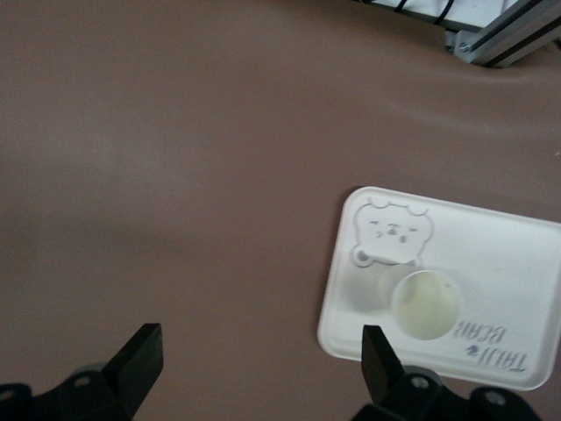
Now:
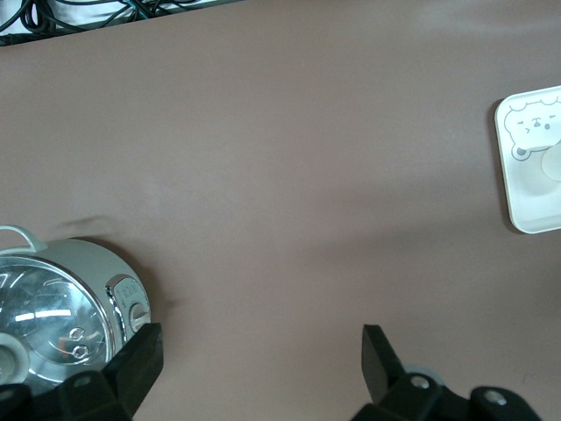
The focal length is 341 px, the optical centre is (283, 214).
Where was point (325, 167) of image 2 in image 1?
[126, 182]
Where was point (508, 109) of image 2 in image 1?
[366, 201]
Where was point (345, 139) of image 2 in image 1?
[163, 158]
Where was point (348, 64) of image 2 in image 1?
[199, 72]
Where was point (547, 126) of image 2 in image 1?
[403, 239]
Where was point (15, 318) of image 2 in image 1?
out of view
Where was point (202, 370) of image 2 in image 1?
out of view
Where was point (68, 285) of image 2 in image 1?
out of view
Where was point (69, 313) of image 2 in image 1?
out of view
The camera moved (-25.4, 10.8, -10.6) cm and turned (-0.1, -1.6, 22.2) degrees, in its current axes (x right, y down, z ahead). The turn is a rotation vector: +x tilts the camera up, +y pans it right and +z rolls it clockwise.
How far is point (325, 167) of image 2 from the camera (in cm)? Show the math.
In image 1: (126, 182)
Lens distortion: small
With the camera's turn undone = (126, 182) rotated by (0.1, 1.6, -22.2) degrees = (137, 241)
Disparity in x = 137 - 325 = -188 px
Pixels from centre = 137 - 283 = -146 px
Depth = (focal length * move right - pixels from centre * move ahead) / disparity = (341 * (-25.4) - (-146) * (-10.6)) / (-188) = (-8661.4 - 1547.6) / (-188) = -10209 / (-188) = 54.3 cm
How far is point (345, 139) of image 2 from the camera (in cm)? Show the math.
In image 1: (163, 158)
Lens distortion: small
With the camera's turn undone = (163, 158) rotated by (0.1, 1.6, -22.2) degrees = (161, 205)
Disparity in x = 161 - 345 = -184 px
Pixels from centre = 161 - 283 = -122 px
Depth = (focal length * move right - pixels from centre * move ahead) / disparity = (341 * (-25.4) - (-122) * (-10.6)) / (-184) = (-8661.4 - 1293.2) / (-184) = -9954.6 / (-184) = 54.1 cm
